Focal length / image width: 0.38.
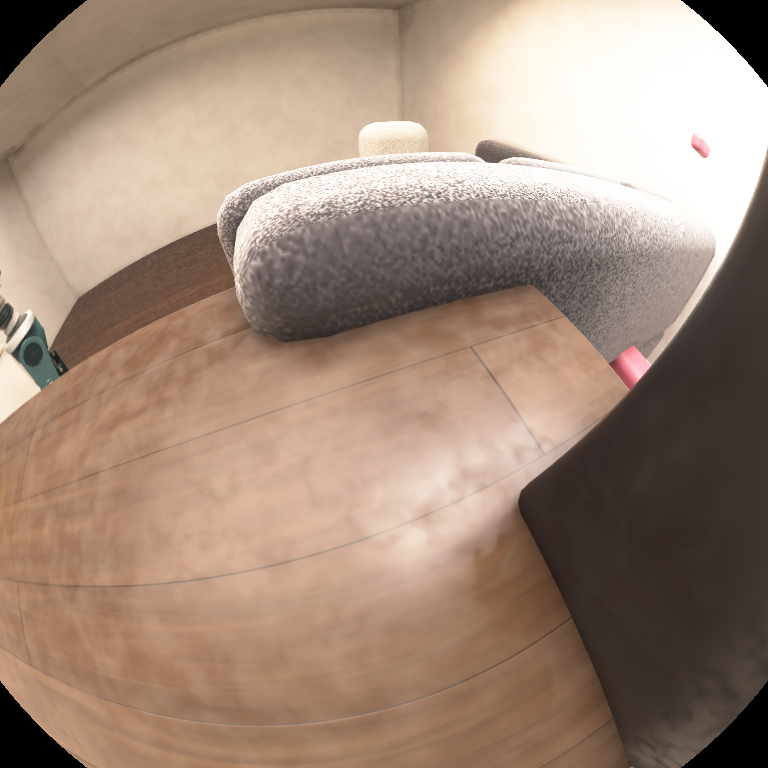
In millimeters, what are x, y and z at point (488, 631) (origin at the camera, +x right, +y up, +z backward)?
(77, -181, -151)

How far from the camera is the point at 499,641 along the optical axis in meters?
0.144

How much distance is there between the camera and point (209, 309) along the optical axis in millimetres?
378

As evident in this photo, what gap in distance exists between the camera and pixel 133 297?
86.85 inches

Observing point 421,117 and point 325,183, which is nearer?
point 325,183

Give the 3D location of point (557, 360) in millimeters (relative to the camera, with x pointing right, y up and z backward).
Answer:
(199, 27, -294)

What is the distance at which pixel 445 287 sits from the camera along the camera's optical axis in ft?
1.087

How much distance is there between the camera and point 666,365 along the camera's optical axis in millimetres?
73

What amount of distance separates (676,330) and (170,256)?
4.731m

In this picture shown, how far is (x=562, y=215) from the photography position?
1.084 ft

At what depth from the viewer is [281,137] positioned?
255.7cm

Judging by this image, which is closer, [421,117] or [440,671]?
[440,671]

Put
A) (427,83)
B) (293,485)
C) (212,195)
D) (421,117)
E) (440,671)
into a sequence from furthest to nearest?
(212,195) → (421,117) → (427,83) → (293,485) → (440,671)

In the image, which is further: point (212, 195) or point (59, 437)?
point (212, 195)

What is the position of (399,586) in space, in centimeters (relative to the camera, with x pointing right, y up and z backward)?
(1.1, -14.8, -17.8)

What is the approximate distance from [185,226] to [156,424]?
4.181 m

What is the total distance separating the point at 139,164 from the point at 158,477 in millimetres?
4276

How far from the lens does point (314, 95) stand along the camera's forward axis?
223.7 cm

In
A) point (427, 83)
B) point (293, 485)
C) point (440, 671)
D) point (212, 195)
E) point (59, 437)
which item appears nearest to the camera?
point (440, 671)

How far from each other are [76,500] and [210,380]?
259 mm

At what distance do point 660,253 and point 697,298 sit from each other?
1.068 m

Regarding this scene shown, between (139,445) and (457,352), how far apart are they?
14.86 inches

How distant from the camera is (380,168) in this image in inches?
14.04
